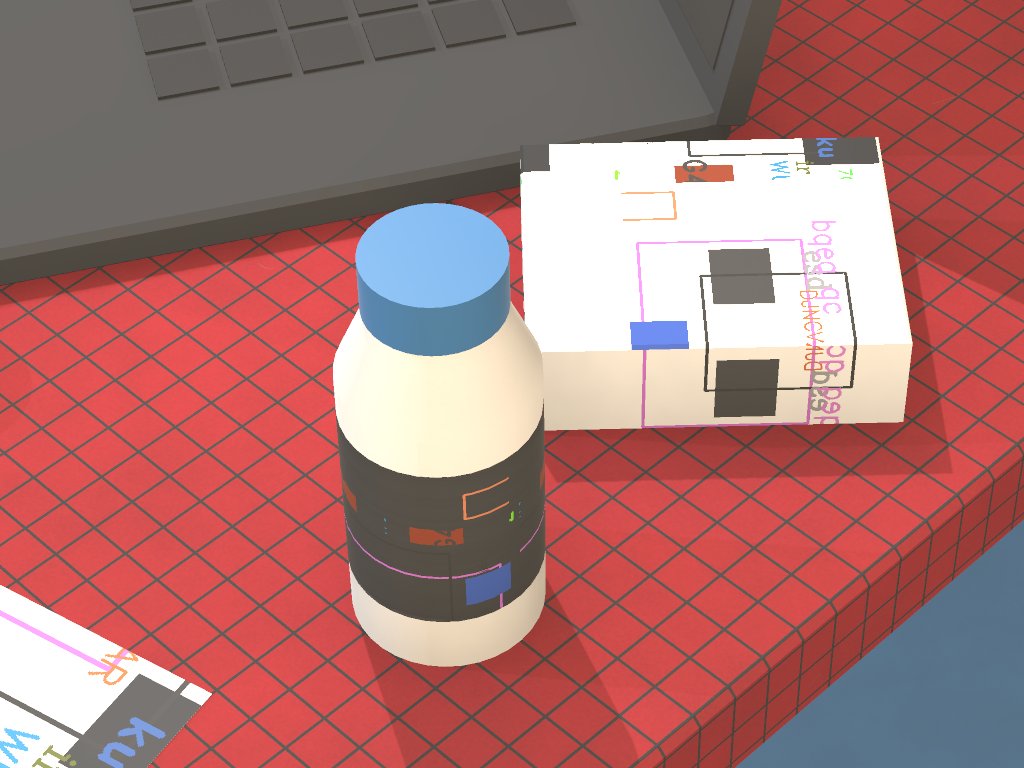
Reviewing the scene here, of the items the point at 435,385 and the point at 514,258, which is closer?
the point at 435,385

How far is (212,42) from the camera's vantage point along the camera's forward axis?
2.428 ft

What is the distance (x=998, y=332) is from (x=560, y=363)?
0.367ft

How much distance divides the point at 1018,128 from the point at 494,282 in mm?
232

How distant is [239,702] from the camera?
1.974 feet

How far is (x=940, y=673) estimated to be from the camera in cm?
169.0

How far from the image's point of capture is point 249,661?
61.0cm

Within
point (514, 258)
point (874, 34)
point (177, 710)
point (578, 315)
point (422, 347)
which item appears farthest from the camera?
point (874, 34)

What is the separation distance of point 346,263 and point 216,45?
0.081m

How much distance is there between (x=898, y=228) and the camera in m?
0.703

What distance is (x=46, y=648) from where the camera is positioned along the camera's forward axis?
613 mm

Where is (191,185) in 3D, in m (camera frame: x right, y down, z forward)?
(-0.079, -0.049, 0.700)

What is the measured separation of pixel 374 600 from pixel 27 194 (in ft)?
0.531

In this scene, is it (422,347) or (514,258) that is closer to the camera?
(422,347)

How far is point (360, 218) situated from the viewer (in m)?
0.709

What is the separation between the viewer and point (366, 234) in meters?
0.555

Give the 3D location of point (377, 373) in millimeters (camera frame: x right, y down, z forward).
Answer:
(-26, -2, 557)

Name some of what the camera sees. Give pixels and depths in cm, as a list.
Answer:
- box (713, 283): 65.1 cm
